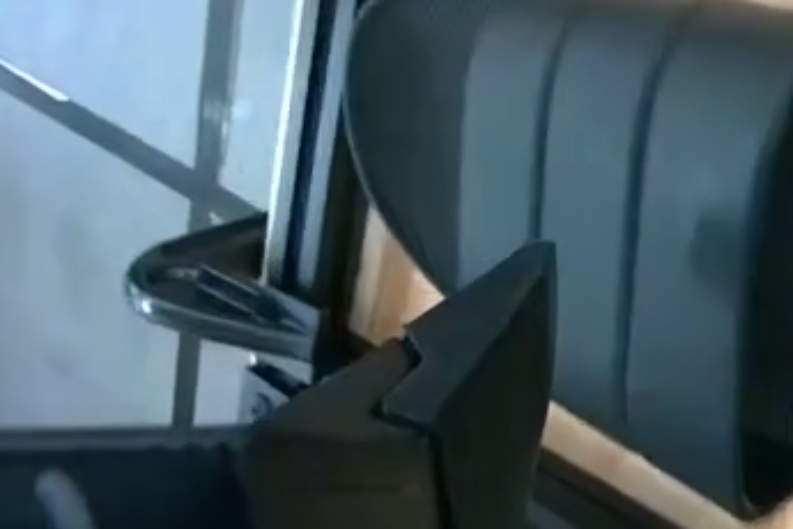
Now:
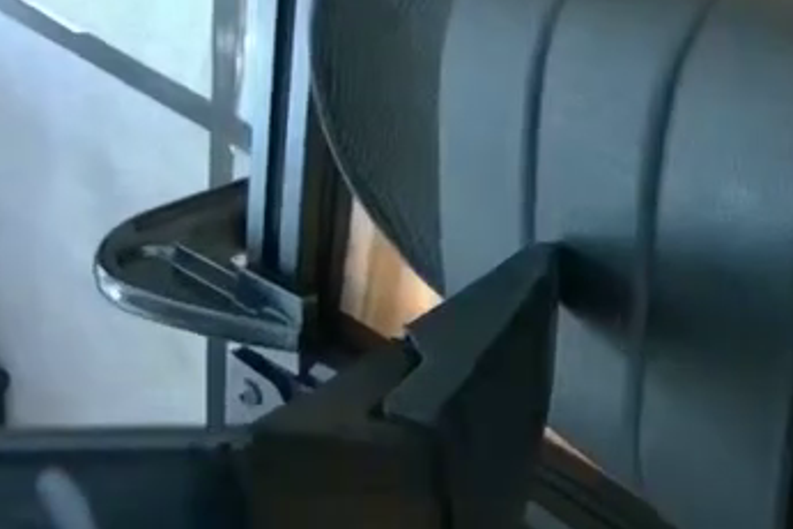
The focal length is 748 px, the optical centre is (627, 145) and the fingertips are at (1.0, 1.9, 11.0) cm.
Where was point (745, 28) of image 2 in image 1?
[710, 46]
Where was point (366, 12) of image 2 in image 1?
[397, 53]
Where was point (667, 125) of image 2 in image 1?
[647, 133]
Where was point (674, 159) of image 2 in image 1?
[652, 163]
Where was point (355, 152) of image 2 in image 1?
[381, 174]
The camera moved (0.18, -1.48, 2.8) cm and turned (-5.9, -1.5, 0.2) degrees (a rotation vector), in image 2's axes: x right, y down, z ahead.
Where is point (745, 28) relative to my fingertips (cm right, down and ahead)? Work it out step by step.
Match in image 1: (710, 46)
Lens distortion: small
Without the rotation = (710, 46) rotated by (5.9, 1.5, -0.2) degrees = (731, -35)
Disparity in y = -35 - 28 = -63 px
Pixels from centre = -35 - 145 = -180 px
Depth = (focal length * move down - pixels from centre * move ahead) / disparity = (748 * (-1.48) - (-180) * 2.8) / (-63) = (-1107.04 - (-504)) / (-63) = -603.04 / (-63) = 9.6 cm
Right of the camera = (x - centre x) * depth / focal length = (745 - 627) * 9.6 / 748 = 1.5 cm
Down from the camera = (y - centre y) * depth / focal length = (28 - 145) * 9.6 / 748 = -1.5 cm
Offset = (right, down, depth) - fingertips = (1.5, -1.5, 9.6) - (1.0, 1.9, 11.0) = (0.5, -3.4, -1.4) cm
Between the fingers? no
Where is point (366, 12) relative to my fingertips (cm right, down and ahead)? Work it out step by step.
Match in image 1: (397, 53)
Lens distortion: small
Without the rotation = (397, 53) rotated by (5.9, 1.5, -0.2) degrees = (414, -25)
Disparity in x = 414 - 366 = 48 px
Pixels from centre = 414 - 627 = -213 px
Depth = (focal length * move right - pixels from centre * move ahead) / disparity = (748 * 0.18 - (-213) * 2.8) / 48 = (134.64 - (-596.4)) / 48 = 731.04 / 48 = 15.2 cm
Right of the camera = (x - centre x) * depth / focal length = (366 - 627) * 15.2 / 748 = -5.3 cm
Down from the camera = (y - centre y) * depth / focal length = (12 - 145) * 15.2 / 748 = -2.7 cm
Offset = (right, down, depth) - fingertips = (-5.3, -2.7, 15.2) - (1.0, 1.9, 11.0) = (-6.3, -4.6, 4.2) cm
Between the fingers? no
